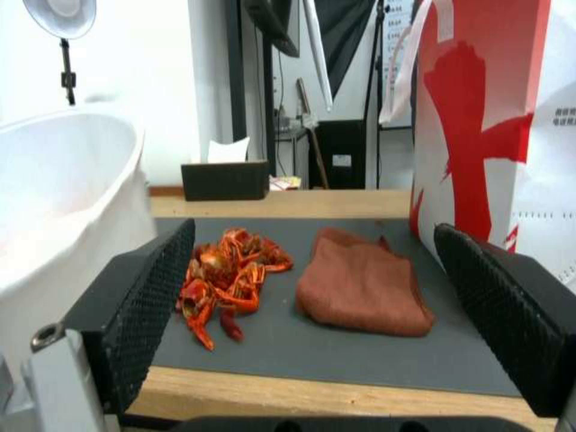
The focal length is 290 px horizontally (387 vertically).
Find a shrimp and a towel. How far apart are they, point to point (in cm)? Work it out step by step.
Shrimp: pixel (231, 275), depth ≈ 38.7 cm
Towel: pixel (360, 282), depth ≈ 36.0 cm
Offset across the image ≈ 16.3 cm
Depth offset = 38.7 - 36.0 = 2.7 cm
Total distance = sqrt(offset across the image^2 + depth offset^2) = sqrt(16.3^2 + 2.7^2) = 16.5 cm
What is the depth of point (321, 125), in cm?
283.6
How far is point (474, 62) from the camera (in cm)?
28.8
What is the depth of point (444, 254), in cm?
11.7
